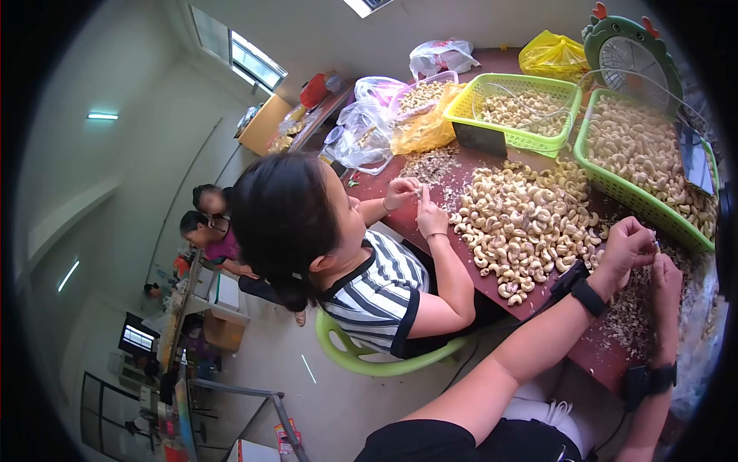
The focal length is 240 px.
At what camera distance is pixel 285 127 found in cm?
187.2

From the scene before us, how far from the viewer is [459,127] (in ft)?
1.79

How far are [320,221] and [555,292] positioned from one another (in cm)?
35.5

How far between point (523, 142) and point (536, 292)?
31.9 centimetres

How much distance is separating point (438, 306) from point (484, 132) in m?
0.47

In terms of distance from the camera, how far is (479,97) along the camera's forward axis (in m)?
0.55

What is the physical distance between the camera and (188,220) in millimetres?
1222

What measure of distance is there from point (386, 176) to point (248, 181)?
50.4cm

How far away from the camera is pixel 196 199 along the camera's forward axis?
3.754 feet

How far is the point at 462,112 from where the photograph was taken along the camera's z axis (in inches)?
21.59

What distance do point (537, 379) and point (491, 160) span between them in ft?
1.60

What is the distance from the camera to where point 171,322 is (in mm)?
1959

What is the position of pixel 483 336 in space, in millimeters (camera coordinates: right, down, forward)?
(230, 201, 439)

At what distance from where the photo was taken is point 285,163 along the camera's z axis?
0.27 m

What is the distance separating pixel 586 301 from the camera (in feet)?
0.68

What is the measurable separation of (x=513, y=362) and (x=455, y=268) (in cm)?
19.5

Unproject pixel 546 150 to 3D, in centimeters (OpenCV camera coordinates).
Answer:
(35.2, -19.0, 36.5)

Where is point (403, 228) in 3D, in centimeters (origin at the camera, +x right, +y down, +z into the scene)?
(6.7, -3.4, 57.1)
